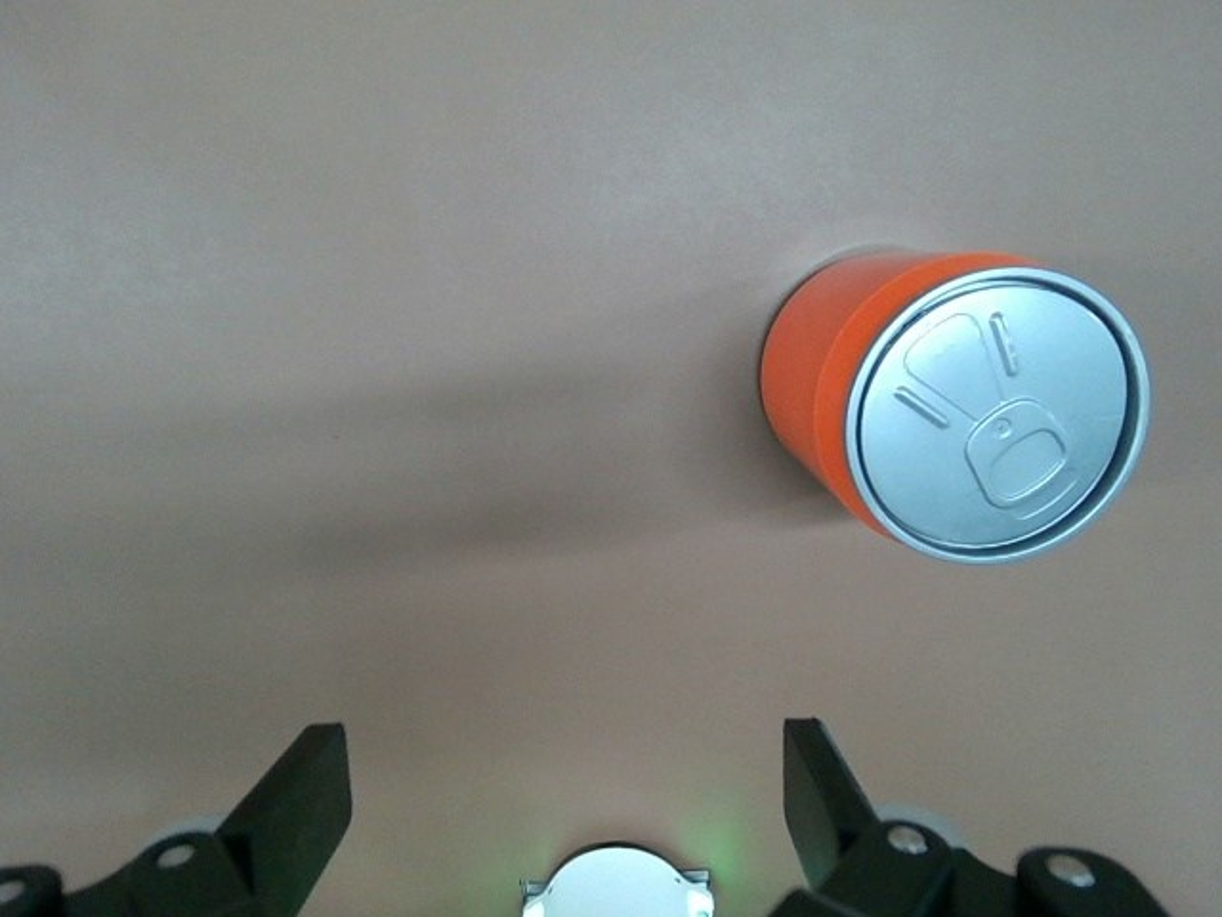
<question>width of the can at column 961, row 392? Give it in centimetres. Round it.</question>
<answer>approximately 24 centimeters</answer>
